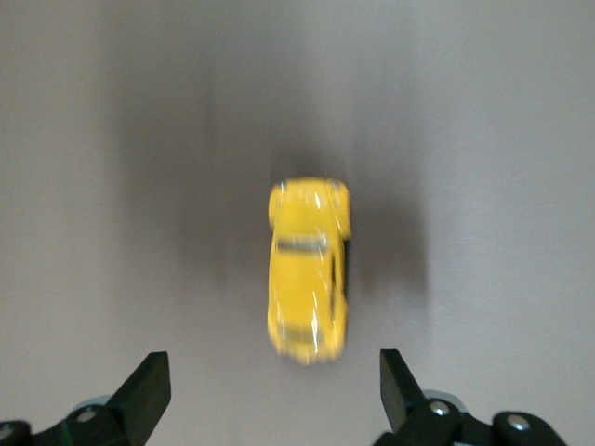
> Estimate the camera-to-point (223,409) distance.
Around 241 mm.
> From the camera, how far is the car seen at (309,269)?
Around 195 mm.
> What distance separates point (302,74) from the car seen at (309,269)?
Around 121 mm.
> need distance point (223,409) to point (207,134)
Around 185 mm.
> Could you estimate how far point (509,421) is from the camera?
Around 96 mm.
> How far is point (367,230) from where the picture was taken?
Around 219 mm.
